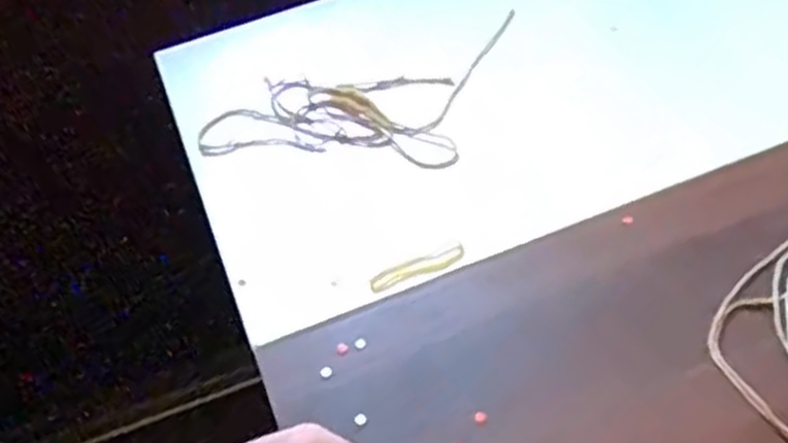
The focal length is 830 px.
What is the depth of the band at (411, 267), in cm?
44.0
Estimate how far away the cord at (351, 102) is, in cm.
55.6
